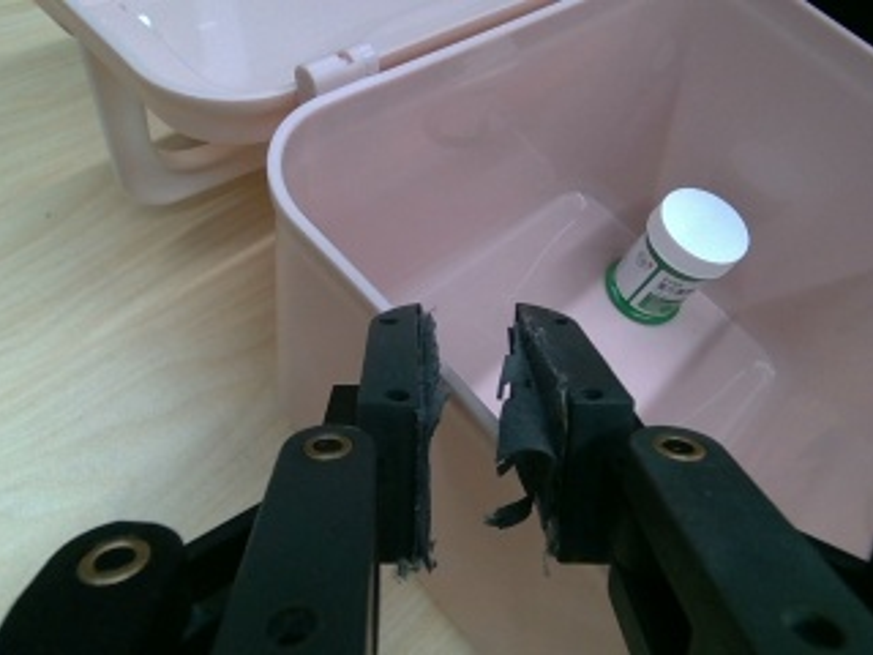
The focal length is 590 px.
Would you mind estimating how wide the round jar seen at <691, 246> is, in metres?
Around 0.032 metres
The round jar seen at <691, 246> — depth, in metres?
Around 0.243 metres
